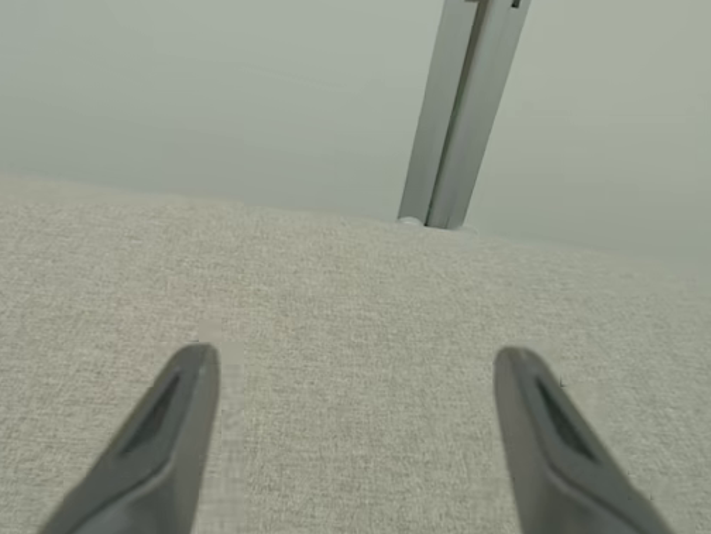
- Which one's further back, point (430, 481) or point (426, 211)? Answer in a sentence.
- Of point (430, 481) and point (426, 211), the one farther from the camera is point (426, 211).
- What's the camera's distance to point (201, 246)? Answer in a sentence.
- Point (201, 246) sits 14.3 in from the camera.
- distance from camera to point (556, 495)? Answer in a sentence.
- The picture puts point (556, 495) at a depth of 3.1 in.
- Compute the depth of point (342, 61) in camera coordinates. Answer in a sentence.
- In camera coordinates, point (342, 61) has a depth of 26.6 in.
- What's the camera's distance to point (435, 492)? Answer in a sentence.
- Along the camera's viewing axis, point (435, 492) is 9.2 in out.
- Compute the depth of point (611, 290) in camera coordinates. Answer in a sentence.
- The camera is separated from point (611, 290) by 15.8 in.
- Next, the distance between point (435, 492) and point (556, 495). Answer in a sentence.
- The segment joining point (435, 492) and point (556, 495) has a length of 6.5 in.
